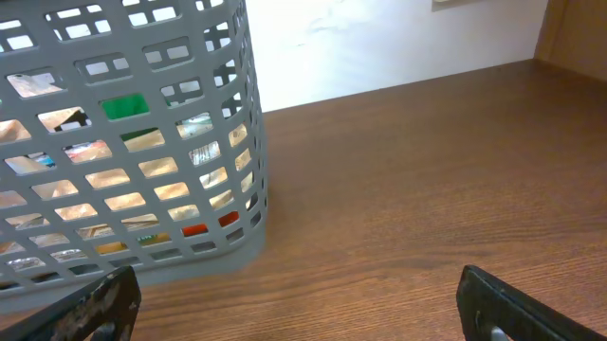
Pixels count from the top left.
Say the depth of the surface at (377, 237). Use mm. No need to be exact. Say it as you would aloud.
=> Three hundred thirteen millimetres.
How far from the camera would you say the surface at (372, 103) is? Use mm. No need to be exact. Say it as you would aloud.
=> Five hundred seventy millimetres.
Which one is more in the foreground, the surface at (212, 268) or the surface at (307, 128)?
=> The surface at (212, 268).
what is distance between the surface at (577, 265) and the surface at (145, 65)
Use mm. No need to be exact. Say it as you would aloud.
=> Three hundred fifty-seven millimetres.
